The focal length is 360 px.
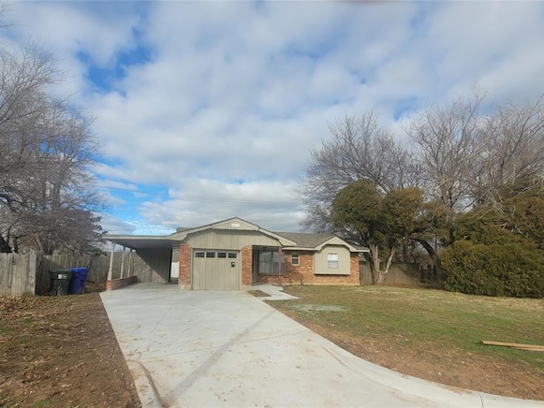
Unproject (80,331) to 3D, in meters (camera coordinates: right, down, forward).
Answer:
(-3.97, 2.65, 7.65)

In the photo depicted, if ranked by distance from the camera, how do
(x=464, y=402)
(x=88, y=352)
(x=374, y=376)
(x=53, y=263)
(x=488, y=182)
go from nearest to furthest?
(x=464, y=402)
(x=374, y=376)
(x=88, y=352)
(x=53, y=263)
(x=488, y=182)

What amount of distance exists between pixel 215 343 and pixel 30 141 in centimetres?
1012

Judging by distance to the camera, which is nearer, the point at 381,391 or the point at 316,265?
the point at 381,391

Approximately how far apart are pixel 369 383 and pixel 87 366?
400cm

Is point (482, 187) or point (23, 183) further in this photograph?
point (482, 187)

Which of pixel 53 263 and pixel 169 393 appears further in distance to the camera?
pixel 53 263

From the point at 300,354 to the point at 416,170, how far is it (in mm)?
23235

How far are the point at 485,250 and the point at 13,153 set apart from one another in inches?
829

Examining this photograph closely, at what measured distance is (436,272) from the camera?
2560cm

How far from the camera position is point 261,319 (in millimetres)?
9001

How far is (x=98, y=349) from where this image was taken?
6247 mm

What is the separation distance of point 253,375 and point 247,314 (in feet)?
15.3

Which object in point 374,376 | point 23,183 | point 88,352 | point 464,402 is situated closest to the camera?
point 464,402

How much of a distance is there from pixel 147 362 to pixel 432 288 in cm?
2133

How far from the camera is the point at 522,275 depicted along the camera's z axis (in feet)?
57.2

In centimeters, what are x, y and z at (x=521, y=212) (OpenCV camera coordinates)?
(1322, 47, 1891)

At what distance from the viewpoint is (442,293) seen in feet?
62.3

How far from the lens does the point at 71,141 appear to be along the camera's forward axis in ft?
57.3

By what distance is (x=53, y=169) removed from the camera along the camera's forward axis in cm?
1327

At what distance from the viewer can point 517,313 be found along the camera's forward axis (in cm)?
1144

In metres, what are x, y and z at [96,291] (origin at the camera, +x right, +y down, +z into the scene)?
(-7.80, 3.91, 16.44)

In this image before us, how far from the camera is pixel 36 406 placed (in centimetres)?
394
